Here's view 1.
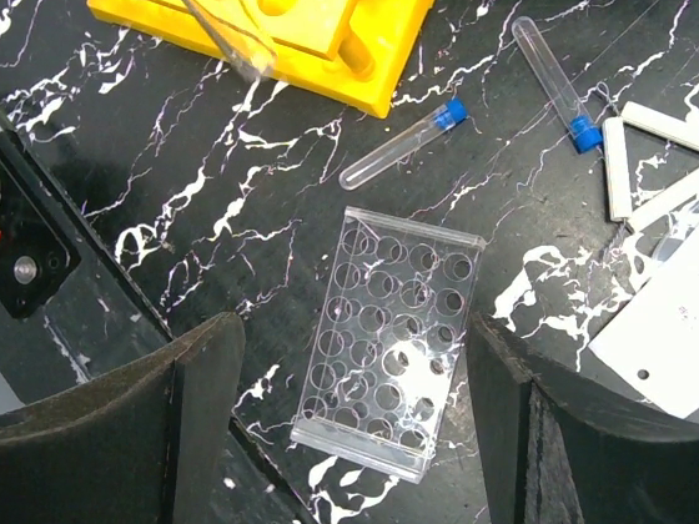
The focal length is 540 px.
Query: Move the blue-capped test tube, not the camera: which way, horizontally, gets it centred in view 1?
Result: left
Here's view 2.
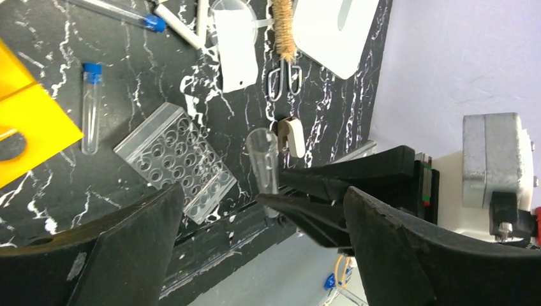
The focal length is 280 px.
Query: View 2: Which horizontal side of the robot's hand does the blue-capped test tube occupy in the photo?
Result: left
